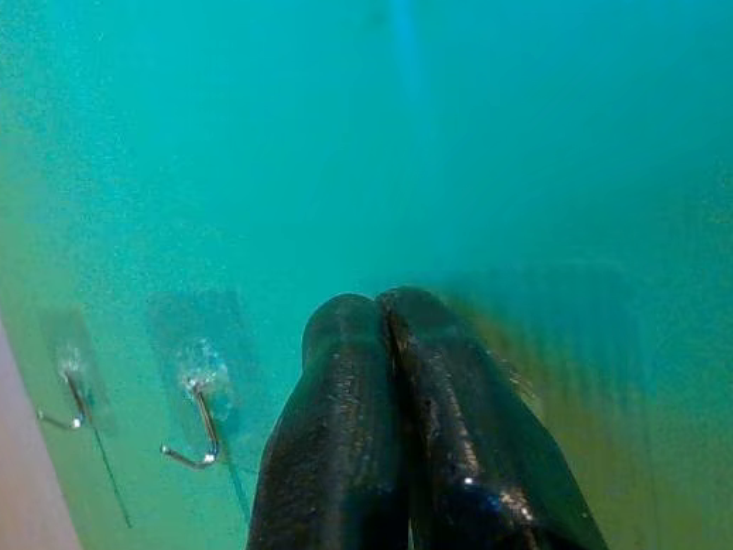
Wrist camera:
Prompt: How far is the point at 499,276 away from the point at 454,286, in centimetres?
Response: Looks like 0.9 cm.

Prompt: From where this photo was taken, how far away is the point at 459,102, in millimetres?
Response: Estimated at 90 mm.

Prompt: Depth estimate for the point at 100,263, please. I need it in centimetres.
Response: About 18.1 cm.

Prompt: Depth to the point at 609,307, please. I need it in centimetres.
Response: Somewhere near 8.7 cm.

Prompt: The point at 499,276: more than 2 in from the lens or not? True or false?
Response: True

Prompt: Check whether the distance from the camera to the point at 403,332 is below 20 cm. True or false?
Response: True

